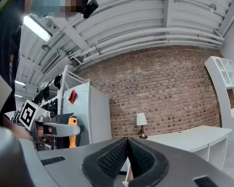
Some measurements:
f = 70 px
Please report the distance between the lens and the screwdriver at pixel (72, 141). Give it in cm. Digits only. 16.8
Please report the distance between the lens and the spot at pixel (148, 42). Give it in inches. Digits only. 51.5
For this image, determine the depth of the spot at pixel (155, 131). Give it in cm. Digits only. 93.2
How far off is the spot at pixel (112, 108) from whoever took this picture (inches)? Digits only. 52.3
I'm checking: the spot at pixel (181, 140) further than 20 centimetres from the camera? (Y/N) Y
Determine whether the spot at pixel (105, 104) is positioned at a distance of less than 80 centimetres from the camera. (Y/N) N
